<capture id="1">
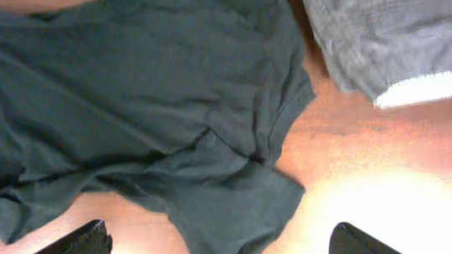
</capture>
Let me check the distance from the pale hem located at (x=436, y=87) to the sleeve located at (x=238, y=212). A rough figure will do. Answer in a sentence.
The distance separating the pale hem located at (x=436, y=87) and the sleeve located at (x=238, y=212) is roughly 301 millimetres.
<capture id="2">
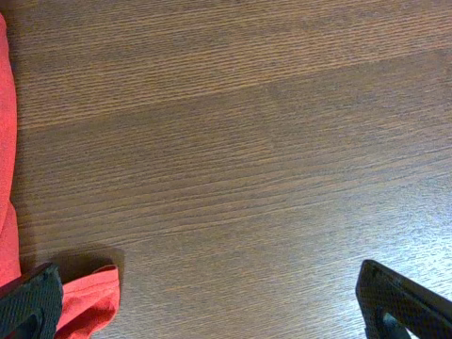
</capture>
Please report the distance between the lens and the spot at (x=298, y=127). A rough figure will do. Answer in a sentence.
Seen from the camera, the spot at (x=298, y=127) lies at a depth of 250 millimetres.
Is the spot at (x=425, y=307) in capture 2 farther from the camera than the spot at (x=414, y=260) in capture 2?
No.
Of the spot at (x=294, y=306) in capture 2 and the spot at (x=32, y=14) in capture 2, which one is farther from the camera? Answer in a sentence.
Given the spot at (x=32, y=14) in capture 2 and the spot at (x=294, y=306) in capture 2, the farther one from the lens is the spot at (x=294, y=306) in capture 2.
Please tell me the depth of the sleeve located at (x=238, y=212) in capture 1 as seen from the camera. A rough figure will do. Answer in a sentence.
The camera sees the sleeve located at (x=238, y=212) in capture 1 at a depth of 395 millimetres.
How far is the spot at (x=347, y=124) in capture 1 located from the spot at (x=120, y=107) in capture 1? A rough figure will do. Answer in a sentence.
A straight line from the spot at (x=347, y=124) in capture 1 to the spot at (x=120, y=107) in capture 1 would be 349 millimetres long.
